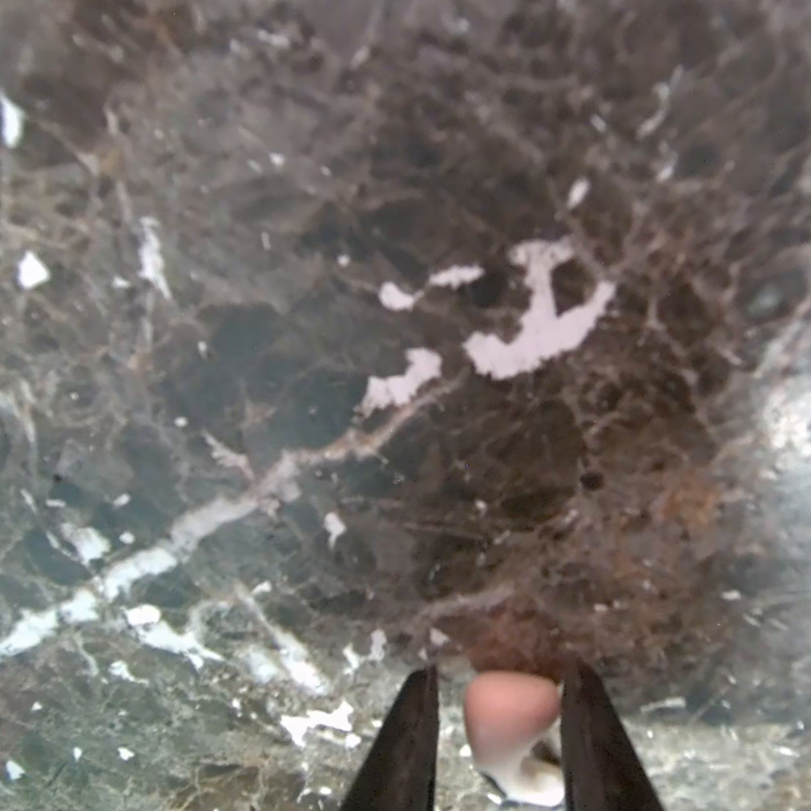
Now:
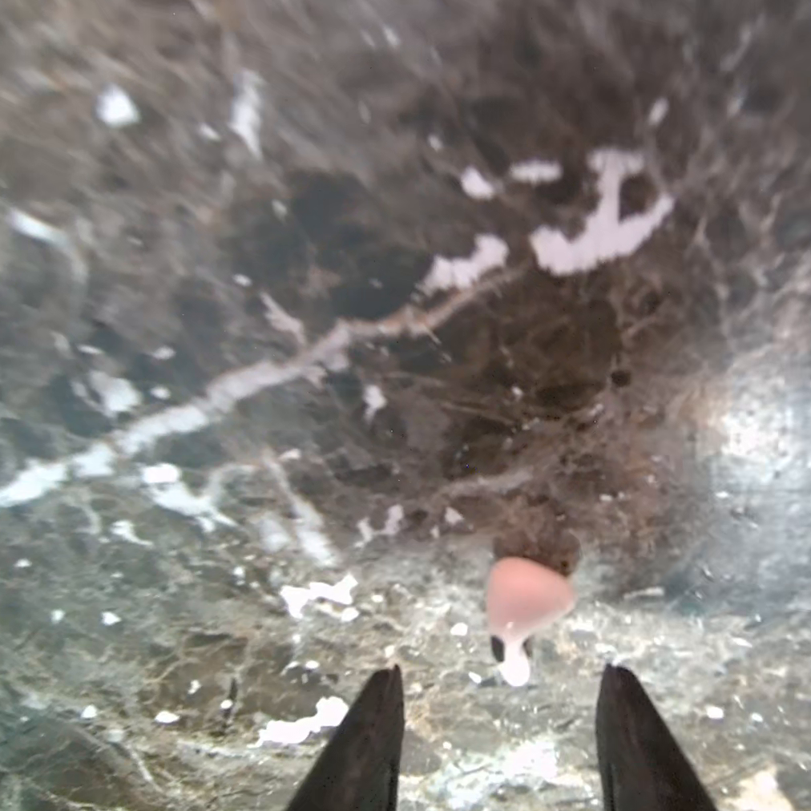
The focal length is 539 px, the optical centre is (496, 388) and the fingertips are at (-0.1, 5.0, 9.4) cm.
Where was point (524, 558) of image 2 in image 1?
[521, 672]
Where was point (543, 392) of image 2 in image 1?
[509, 503]
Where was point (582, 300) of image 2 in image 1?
[532, 403]
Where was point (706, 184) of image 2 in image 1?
[648, 263]
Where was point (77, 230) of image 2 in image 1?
[20, 392]
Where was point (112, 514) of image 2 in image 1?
[107, 656]
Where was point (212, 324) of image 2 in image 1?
[162, 468]
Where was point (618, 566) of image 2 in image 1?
[627, 678]
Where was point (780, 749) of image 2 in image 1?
out of view
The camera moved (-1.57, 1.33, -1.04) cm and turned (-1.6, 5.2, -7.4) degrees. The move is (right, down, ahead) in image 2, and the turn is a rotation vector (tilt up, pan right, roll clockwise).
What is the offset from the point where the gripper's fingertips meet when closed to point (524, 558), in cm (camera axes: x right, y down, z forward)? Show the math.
Match in image 1: (521, 672)
Lens distortion: small
Corrected for the turn = (521, 672) rotated by (1.6, -5.2, 7.4) degrees = (437, 652)
Disparity in y = 652 - 558 = 94 px
Pixels from centre = 652 - 388 = 264 px
Depth = (focal length * move down - pixels from centre * move ahead) / disparity = (539 * 1.33 - 264 * (-1.04)) / 94 = (716.87 - (-274.56)) / 94 = 991.43 / 94 = 10.5 cm
Right of the camera ≈ 0.5 cm
Down from the camera ≈ 3.1 cm
Offset = (right, down, depth) - fingertips = (0.5, 3.1, 10.5) - (-0.1, 5.0, 9.4) = (0.6, -1.9, 1.1) cm
Would the fingertips close on that exact spot? no
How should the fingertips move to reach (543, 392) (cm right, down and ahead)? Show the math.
Match in image 1: (509, 503)
Lens distortion: small
Corrected for the turn = (509, 503) rotated by (1.6, -5.2, 7.4) degrees = (446, 485)
Disparity in x = 446 - 543 = -97 px
Pixels from centre = 446 - 496 = -50 px
Depth = (focal length * move right - pixels from centre * move ahead) / disparity = (539 * (-1.57) - (-50) * (-1.04)) / (-97) = (-846.23 - 52) / (-97) = -898.23 / (-97) = 9.3 cm
Right of the camera = (x - centre x) * depth / focal length = (543 - 496) * 9.3 / 539 = 0.8 cm
Down from the camera = (y - centre y) * depth / focal length = (392 - 388) * 9.3 / 539 = 0.1 cm
Offset = (right, down, depth) - fingertips = (0.8, 0.1, 9.3) - (-0.1, 5.0, 9.4) = (0.9, -4.9, -0.1) cm
Would the fingertips close on that exact spot? no
